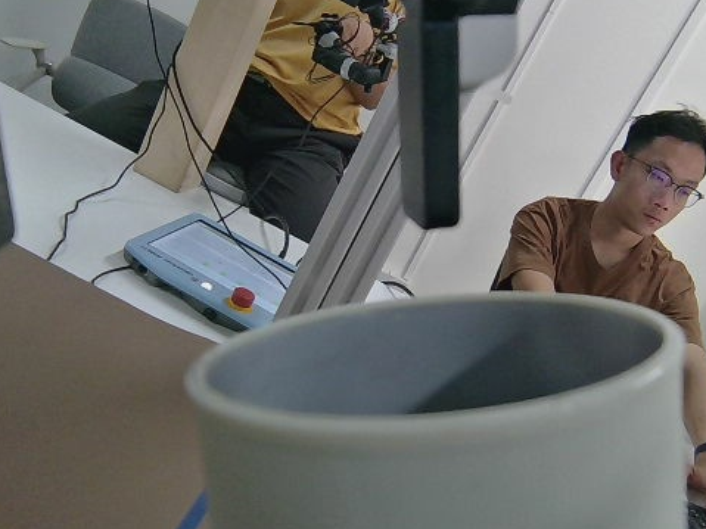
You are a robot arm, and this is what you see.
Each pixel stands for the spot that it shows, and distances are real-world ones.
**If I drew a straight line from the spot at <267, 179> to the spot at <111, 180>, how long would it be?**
about 41.2 centimetres

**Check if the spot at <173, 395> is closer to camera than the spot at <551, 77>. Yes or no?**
yes

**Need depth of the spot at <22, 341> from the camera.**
about 52.2 centimetres

